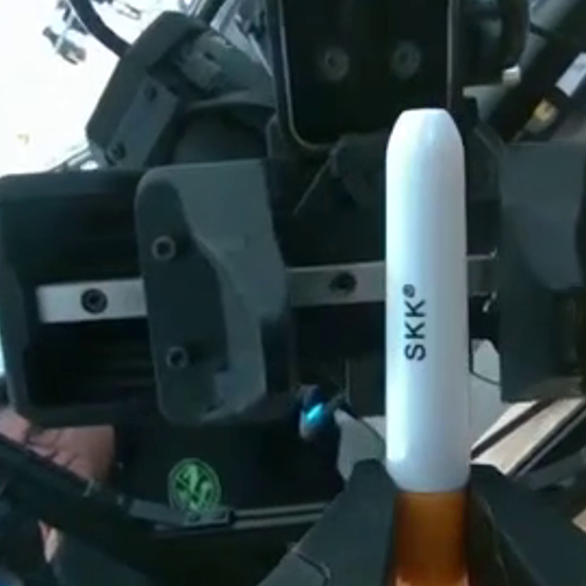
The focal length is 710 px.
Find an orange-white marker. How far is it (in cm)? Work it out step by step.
Position in the image: (422, 363)
Opposite edges: (385, 409), (467, 409)
Apparent size = 467 - 385 = 82 px
Real size ~ 1.2 cm
Depth = focal length * real size / apparent size = 710 * 1.2 / 82 = 10.4 cm
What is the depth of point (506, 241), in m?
0.160
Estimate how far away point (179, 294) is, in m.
0.150
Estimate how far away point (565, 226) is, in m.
0.161
